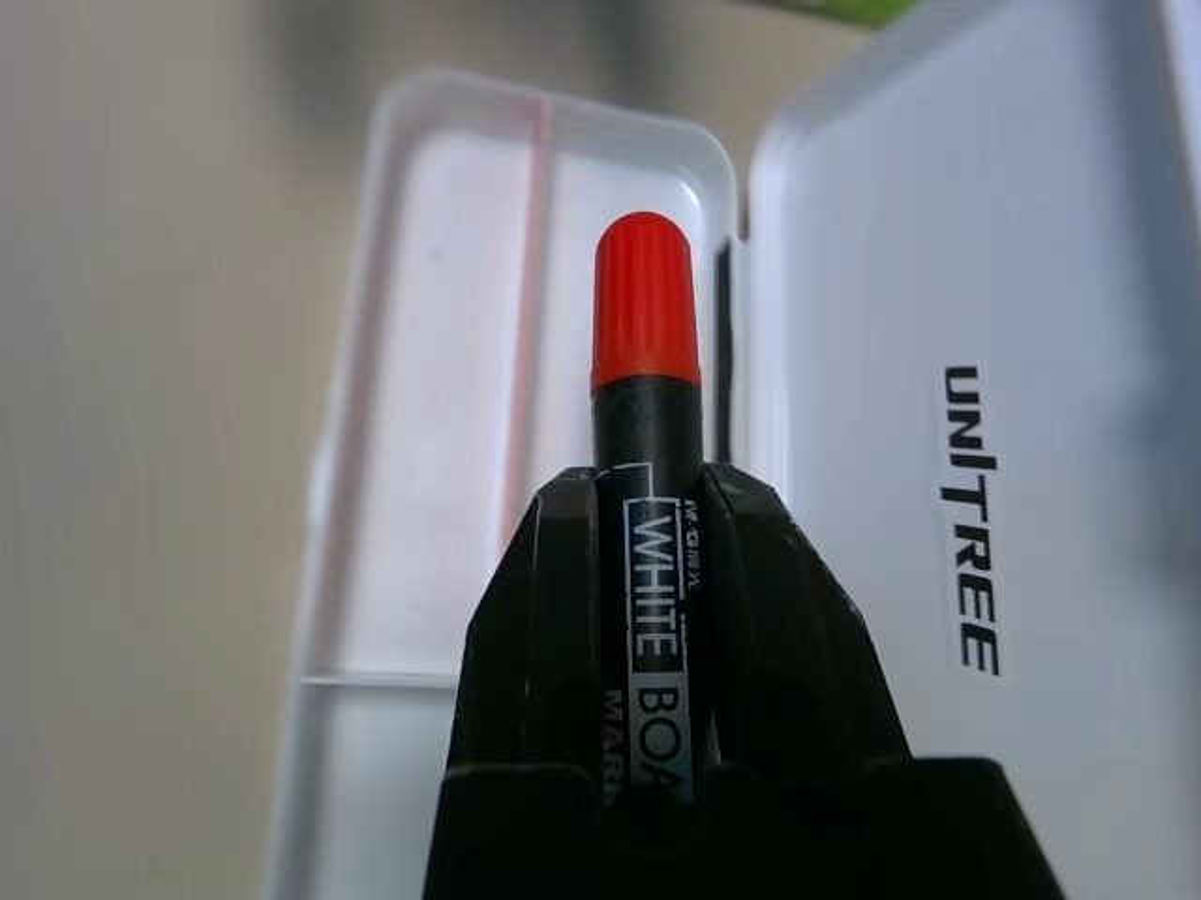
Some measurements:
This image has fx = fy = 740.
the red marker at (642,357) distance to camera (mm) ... 116
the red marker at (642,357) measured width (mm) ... 14
